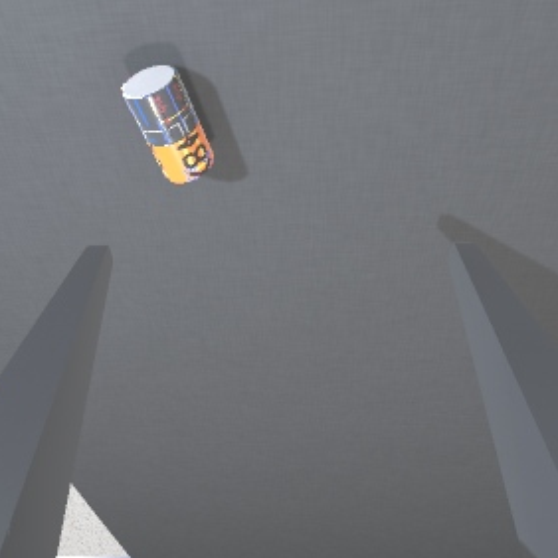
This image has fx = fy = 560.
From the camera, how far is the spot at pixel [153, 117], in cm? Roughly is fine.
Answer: 23 cm
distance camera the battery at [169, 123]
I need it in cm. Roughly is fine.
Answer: 23 cm
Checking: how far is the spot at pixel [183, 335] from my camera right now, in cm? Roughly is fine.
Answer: 41 cm
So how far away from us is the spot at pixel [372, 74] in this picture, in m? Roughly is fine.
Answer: 0.24 m
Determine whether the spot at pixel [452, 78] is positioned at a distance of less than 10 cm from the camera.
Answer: no
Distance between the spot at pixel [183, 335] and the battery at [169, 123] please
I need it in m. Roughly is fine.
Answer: 0.21 m
